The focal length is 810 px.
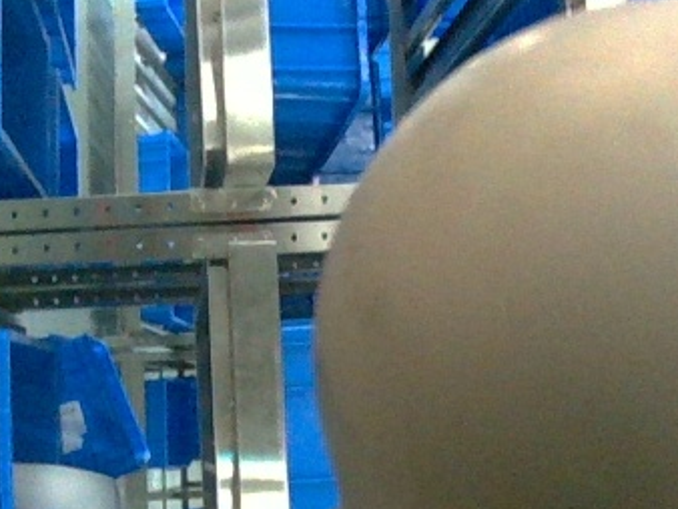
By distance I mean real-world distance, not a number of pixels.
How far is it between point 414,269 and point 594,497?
0.061ft

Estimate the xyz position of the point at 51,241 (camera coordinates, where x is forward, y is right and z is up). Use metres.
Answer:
(1.271, -0.446, 0.018)

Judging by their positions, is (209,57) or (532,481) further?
(209,57)

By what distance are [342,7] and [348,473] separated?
1.235m

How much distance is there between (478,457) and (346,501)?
0.050 ft

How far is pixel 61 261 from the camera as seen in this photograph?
1265 mm

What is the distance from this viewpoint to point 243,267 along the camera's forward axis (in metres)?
1.148

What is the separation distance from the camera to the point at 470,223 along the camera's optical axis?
0.174ft

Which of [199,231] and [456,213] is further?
[199,231]

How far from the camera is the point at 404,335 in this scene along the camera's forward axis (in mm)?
54

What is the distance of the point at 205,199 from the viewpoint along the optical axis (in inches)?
50.02

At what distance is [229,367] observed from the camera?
1.130 m

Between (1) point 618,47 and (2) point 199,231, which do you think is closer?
(1) point 618,47

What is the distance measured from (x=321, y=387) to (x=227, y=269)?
43.40 inches

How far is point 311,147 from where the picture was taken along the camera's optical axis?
143.7cm

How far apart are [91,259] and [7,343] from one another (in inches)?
8.04

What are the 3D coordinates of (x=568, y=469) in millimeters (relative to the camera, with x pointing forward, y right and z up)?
(48, 14, -13)

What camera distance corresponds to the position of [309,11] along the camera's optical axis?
122.9 cm

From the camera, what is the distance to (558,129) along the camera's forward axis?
5.3 cm

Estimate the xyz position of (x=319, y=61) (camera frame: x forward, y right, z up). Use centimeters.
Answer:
(121.6, -2.7, 27.7)
